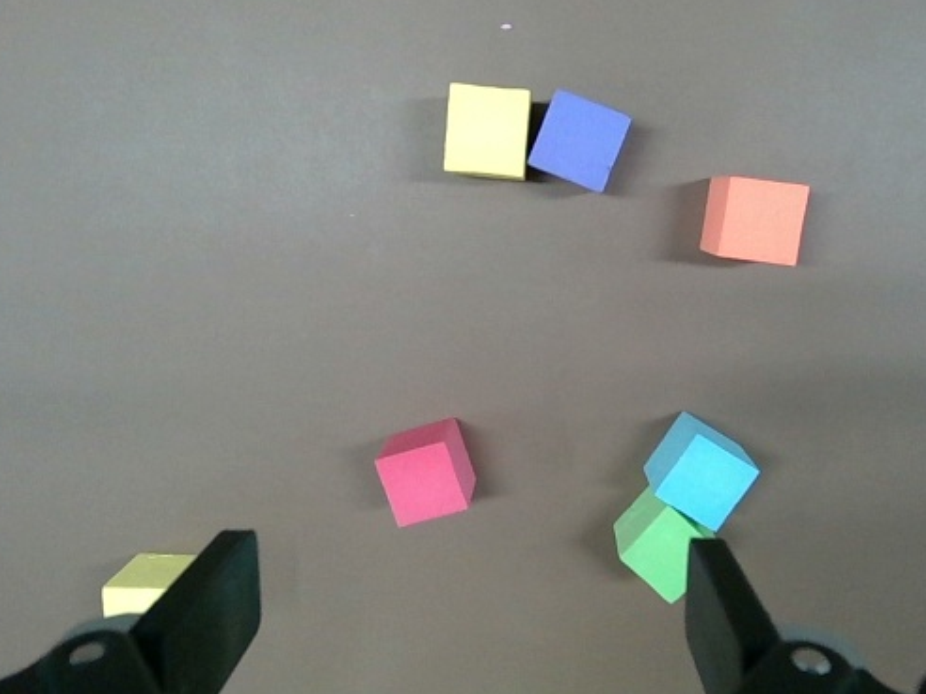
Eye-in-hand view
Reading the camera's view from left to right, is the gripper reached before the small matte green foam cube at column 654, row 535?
Yes
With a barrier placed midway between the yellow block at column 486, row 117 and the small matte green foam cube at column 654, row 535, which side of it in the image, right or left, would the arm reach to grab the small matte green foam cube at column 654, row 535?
Right
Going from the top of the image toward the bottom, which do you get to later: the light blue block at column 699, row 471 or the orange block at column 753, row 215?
The light blue block
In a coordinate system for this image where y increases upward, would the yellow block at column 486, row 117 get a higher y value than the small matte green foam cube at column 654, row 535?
Yes
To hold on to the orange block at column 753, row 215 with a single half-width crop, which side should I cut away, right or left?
Left
